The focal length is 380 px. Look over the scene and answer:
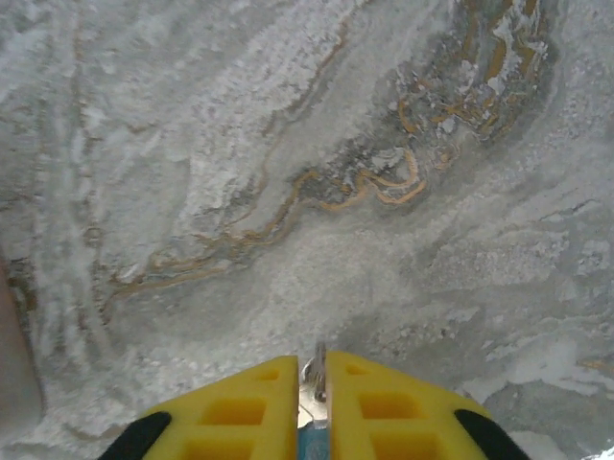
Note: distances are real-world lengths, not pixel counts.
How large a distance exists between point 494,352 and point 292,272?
7.2cm

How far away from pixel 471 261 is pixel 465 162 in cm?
3.3

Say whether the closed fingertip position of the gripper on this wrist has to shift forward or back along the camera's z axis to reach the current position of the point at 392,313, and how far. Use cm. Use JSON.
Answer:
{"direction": "forward", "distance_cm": 3.3}

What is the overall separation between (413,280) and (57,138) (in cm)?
18.6

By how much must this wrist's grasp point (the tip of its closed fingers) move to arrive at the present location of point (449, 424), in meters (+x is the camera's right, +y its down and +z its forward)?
(0.022, -0.004, -0.034)

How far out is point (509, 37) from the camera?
12.3 centimetres

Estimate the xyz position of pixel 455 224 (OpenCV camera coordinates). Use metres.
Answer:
(0.048, -0.002, 0.123)

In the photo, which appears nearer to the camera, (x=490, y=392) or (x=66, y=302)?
(x=490, y=392)

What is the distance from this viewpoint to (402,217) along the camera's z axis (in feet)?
0.42

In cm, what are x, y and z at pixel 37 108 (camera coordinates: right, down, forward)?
(-14.3, -6.4, 19.5)

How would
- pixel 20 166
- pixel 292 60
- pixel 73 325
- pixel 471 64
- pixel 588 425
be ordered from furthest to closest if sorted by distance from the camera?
pixel 20 166 → pixel 73 325 → pixel 292 60 → pixel 471 64 → pixel 588 425

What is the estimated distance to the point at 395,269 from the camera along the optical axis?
128 mm

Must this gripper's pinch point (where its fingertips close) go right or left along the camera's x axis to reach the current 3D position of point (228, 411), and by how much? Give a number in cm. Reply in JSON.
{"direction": "left", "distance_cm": 1.7}

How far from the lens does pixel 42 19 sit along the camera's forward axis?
0.20 m

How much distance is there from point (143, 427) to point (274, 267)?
0.09 m

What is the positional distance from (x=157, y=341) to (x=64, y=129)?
118 millimetres

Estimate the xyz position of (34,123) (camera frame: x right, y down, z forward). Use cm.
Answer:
(-14.4, -5.6, 19.5)

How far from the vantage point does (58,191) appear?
18.4cm

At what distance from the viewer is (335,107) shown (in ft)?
0.46

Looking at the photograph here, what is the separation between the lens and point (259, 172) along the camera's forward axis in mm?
149

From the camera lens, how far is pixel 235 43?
15.9cm

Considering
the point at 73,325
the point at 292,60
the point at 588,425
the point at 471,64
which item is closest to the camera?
the point at 588,425

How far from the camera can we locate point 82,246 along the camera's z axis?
0.577 ft

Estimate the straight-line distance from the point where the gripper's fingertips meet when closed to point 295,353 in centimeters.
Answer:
4.5

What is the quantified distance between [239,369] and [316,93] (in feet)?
0.36

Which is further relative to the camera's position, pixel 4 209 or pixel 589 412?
pixel 4 209
